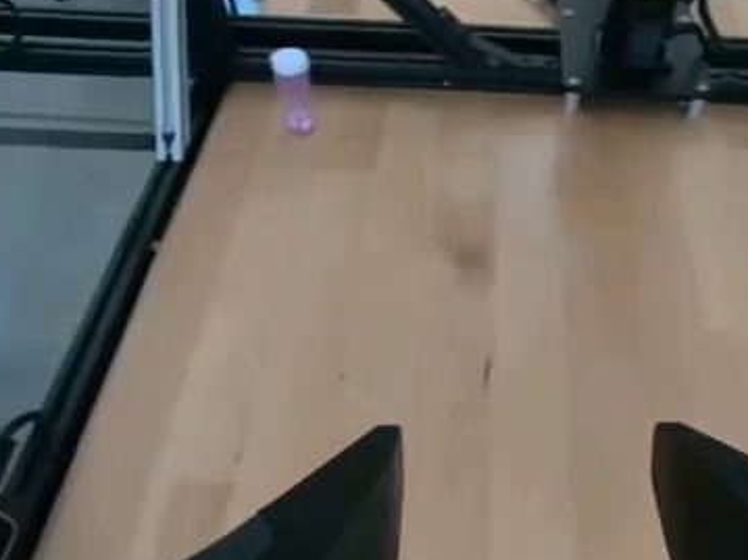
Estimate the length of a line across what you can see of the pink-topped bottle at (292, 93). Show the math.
Real size ≈ 6.8 cm
Edge pixels: (289, 48), (296, 135)
Size in the image = √((296 − 289)² + (135 − 48)²) = 87 px
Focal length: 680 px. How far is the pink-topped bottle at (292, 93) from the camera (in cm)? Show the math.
Distance = focal length × real size ÷ size in the image = 680 × 6.8 ÷ 87 = 53.1 cm
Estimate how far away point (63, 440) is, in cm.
38.5
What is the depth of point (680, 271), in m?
0.474
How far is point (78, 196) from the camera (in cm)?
168.9
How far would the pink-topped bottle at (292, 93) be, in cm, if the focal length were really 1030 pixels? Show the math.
Distance = focal length × real size ÷ size in the image = 1030 × 6.8 ÷ 87 = 80.5 cm
